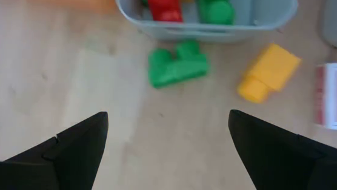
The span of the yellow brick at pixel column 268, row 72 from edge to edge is 35 mm.
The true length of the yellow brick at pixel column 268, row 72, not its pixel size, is 59 mm.
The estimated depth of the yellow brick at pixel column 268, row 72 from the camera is 189 mm.
